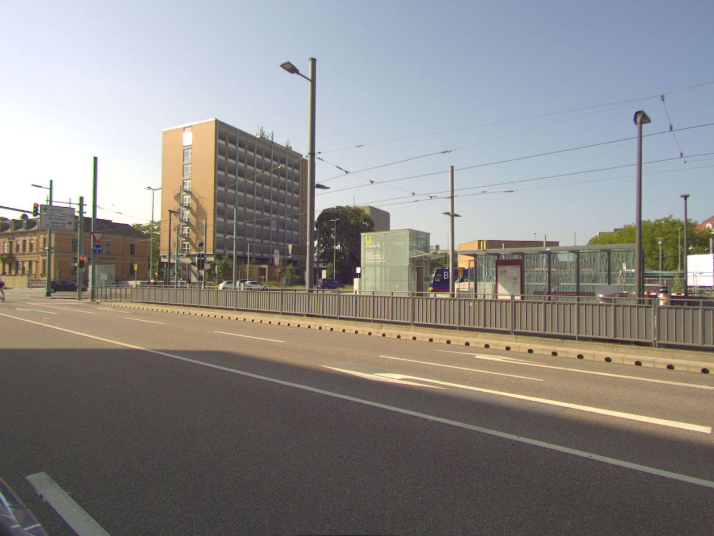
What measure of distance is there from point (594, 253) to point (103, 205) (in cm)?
3052

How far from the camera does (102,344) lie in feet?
31.0

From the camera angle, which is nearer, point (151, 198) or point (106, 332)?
point (106, 332)

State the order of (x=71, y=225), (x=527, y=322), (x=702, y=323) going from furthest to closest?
(x=71, y=225), (x=527, y=322), (x=702, y=323)

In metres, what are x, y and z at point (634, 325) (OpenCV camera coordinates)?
(5.58, 1.13, 9.07)

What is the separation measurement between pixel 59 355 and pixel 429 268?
22.4m

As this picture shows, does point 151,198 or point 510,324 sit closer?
point 510,324

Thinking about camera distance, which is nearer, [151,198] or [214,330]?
[214,330]

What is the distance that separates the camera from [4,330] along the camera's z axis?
11.9 meters

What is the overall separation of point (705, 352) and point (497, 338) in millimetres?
3905

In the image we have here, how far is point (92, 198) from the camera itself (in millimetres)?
28338

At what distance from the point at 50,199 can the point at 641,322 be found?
133ft

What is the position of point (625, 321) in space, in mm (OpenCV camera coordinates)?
(5479, 1068, 9174)

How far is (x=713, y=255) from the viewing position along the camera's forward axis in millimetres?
36273

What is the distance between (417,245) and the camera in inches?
1061

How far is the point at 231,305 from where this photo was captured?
718 inches

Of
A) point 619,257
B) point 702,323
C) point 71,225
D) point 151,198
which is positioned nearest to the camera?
point 702,323

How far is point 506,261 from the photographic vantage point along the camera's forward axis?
21543 millimetres

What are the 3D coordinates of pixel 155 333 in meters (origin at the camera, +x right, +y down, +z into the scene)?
(-5.39, 1.72, 11.81)

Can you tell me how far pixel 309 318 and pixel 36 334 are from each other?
24.8 ft

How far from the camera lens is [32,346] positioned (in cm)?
924

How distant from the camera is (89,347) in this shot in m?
9.09

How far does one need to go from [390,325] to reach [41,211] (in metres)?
27.3
